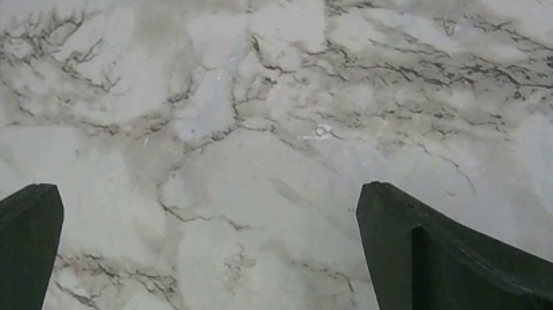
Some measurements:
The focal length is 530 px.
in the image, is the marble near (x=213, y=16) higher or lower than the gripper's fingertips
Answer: higher
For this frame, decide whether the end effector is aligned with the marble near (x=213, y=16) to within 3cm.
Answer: no
